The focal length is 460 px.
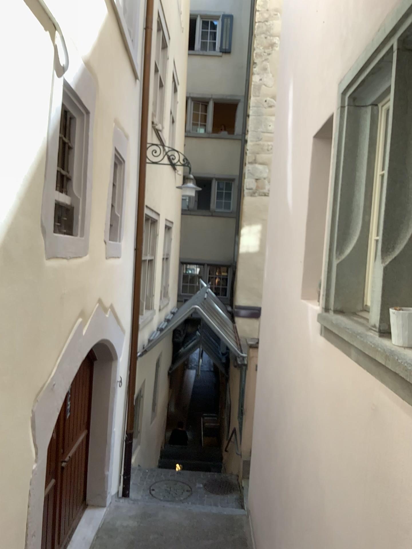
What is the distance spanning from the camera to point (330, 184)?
119 inches

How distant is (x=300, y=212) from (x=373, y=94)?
130 centimetres

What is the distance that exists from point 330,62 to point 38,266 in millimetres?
2125

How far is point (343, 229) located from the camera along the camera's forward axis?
8.71ft

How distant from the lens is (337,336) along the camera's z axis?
2301 mm

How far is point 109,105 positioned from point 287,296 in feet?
7.62

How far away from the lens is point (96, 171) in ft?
12.8

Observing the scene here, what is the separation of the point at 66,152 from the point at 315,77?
1.84 m

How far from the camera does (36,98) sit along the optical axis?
237cm

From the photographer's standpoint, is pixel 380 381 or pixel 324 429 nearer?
pixel 380 381

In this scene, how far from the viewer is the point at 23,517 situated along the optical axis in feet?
8.87

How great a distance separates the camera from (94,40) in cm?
341

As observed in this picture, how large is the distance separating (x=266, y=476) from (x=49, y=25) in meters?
4.04

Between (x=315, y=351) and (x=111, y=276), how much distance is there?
107 inches

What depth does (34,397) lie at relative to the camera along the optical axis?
2697 mm

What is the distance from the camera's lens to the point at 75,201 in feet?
11.2

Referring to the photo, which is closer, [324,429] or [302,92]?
[324,429]

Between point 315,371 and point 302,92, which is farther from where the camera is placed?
point 302,92

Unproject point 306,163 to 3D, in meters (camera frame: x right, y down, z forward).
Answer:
(0.74, -0.82, 3.42)

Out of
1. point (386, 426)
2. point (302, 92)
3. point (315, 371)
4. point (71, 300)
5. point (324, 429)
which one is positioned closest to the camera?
point (386, 426)

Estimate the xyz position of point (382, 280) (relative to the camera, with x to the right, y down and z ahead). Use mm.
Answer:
(731, 34, 1925)

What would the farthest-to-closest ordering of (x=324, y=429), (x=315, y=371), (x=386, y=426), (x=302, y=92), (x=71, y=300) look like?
(x=302, y=92) > (x=71, y=300) > (x=315, y=371) > (x=324, y=429) > (x=386, y=426)

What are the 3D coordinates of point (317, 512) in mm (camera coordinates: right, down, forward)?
(603, 1306, 2510)
